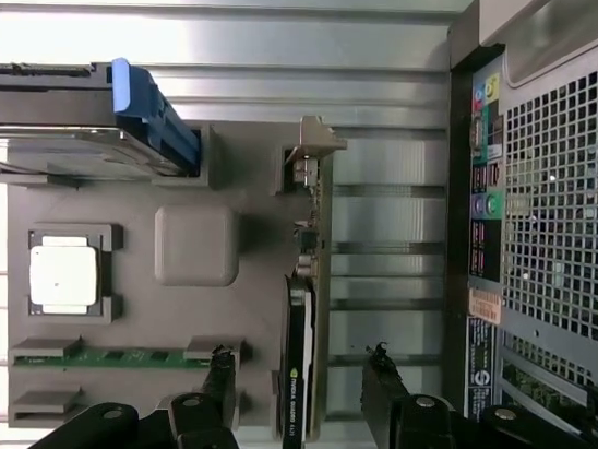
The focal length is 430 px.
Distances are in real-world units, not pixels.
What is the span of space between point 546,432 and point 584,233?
123 mm

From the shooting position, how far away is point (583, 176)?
0.188 meters

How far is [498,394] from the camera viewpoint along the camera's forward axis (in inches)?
11.32

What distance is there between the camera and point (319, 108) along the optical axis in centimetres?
29.9

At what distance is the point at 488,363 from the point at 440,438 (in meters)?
0.230

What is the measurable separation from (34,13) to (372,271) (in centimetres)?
29.3

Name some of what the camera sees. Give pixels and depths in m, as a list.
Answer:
- processor (64, 274): 0.266 m
- memory stick (118, 356): 0.269 m
- gpu (297, 373): 0.218 m

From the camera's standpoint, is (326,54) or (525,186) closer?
(525,186)

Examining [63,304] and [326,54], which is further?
[326,54]

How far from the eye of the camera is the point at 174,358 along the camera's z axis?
27.0 centimetres

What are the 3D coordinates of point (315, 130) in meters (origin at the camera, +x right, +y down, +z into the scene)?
(0.007, -0.037, 0.171)

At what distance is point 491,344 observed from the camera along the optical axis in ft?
0.953

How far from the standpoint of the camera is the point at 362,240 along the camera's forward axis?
0.303 meters

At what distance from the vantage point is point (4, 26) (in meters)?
0.287

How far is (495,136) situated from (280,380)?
190mm

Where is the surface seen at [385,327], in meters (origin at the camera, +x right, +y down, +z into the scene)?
(0.061, 0.072, 0.304)

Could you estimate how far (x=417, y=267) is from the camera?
12.00 inches

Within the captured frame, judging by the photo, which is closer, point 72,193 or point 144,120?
point 144,120
